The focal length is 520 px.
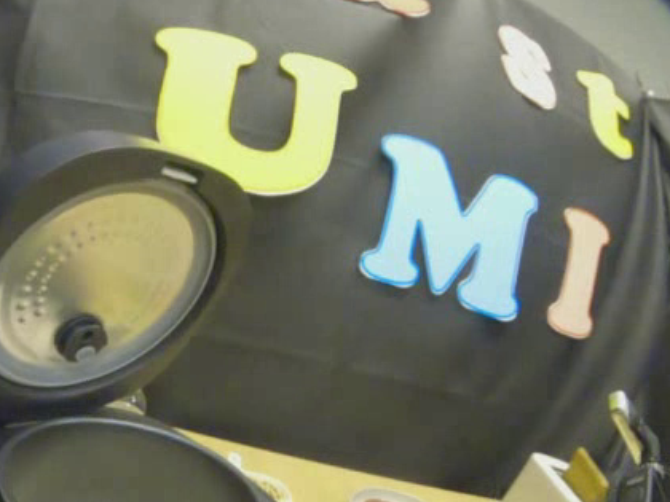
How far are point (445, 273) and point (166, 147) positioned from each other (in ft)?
2.511

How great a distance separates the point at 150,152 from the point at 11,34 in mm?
671

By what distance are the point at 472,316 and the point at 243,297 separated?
49.3 cm

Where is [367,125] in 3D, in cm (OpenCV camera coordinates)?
(8.3, -26.2, 94.1)

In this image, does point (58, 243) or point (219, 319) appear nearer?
point (58, 243)

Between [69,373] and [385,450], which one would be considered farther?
[385,450]

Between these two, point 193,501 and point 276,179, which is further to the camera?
point 276,179

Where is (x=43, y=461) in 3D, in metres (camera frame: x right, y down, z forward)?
(-0.235, 0.200, 0.338)

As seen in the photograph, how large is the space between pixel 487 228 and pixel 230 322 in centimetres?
58.5

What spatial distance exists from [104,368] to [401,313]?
65.8cm

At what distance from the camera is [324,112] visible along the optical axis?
90.7cm

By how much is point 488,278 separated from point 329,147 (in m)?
0.435

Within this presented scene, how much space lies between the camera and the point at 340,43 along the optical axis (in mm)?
927

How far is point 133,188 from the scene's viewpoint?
323 mm

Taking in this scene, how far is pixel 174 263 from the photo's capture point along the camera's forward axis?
0.424 m

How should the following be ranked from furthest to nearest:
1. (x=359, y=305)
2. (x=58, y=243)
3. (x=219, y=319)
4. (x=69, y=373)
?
1. (x=359, y=305)
2. (x=219, y=319)
3. (x=69, y=373)
4. (x=58, y=243)

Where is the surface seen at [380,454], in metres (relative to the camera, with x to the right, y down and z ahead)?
(0.122, 0.446, 0.984)

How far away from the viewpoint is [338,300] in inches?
36.28

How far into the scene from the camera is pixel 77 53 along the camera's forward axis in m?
0.753

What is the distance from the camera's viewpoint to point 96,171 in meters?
0.285

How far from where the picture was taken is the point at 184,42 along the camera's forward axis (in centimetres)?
82.0

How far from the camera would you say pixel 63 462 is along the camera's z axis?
361mm

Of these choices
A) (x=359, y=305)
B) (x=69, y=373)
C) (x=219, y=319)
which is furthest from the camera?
(x=359, y=305)
